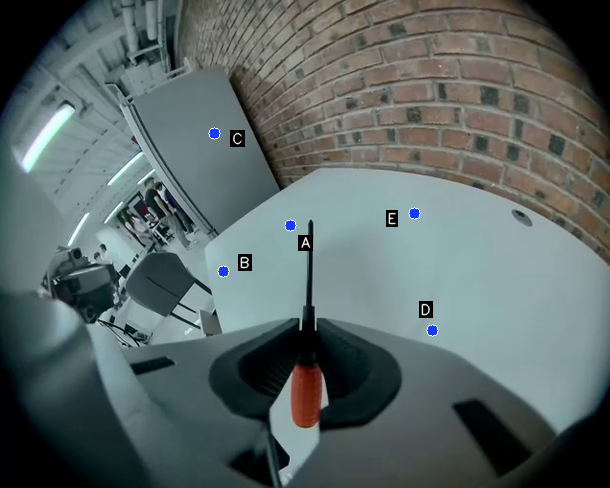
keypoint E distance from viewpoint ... 247 mm
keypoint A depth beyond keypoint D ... 250 mm
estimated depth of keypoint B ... 326 mm
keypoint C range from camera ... 581 mm
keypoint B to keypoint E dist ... 447 mm
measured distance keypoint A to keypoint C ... 720 mm
